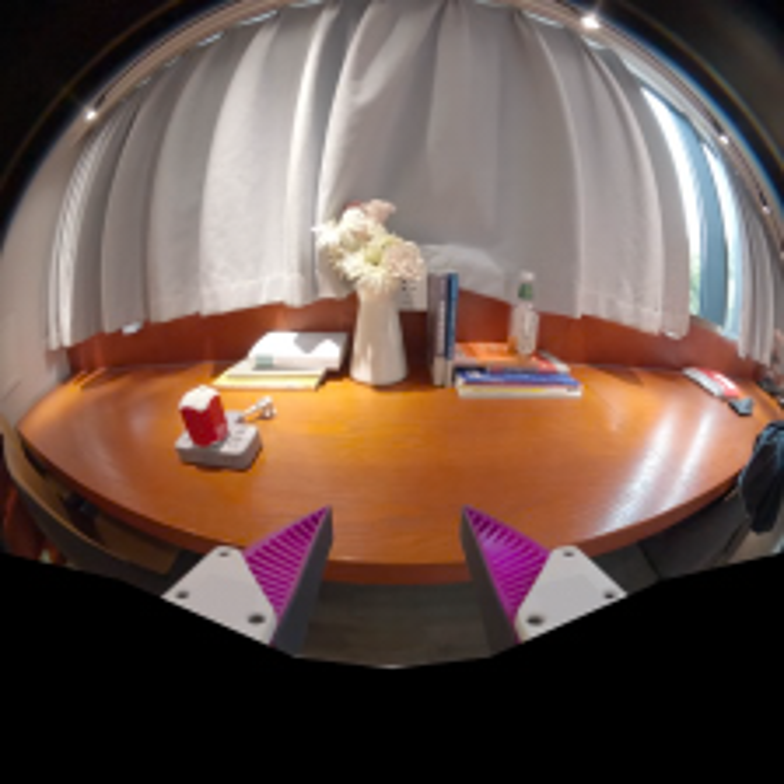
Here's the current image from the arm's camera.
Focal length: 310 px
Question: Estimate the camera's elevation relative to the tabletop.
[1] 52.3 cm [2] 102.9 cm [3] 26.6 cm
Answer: [3] 26.6 cm

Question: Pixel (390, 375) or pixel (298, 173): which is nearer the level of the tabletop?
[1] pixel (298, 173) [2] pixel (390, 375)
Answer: [2] pixel (390, 375)

